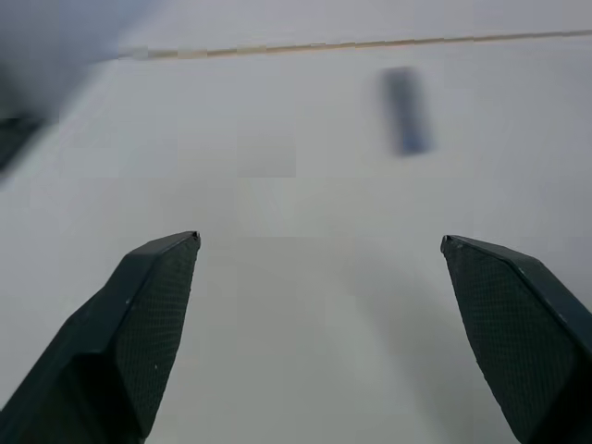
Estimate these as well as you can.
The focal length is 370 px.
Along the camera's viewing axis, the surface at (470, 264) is 8.9 cm out.
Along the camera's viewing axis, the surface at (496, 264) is 7.7 cm out.
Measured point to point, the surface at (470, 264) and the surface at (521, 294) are 2.1 cm apart.
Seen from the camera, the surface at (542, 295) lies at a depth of 6.5 cm.
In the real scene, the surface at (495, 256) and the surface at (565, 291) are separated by 1.4 cm, point to point.
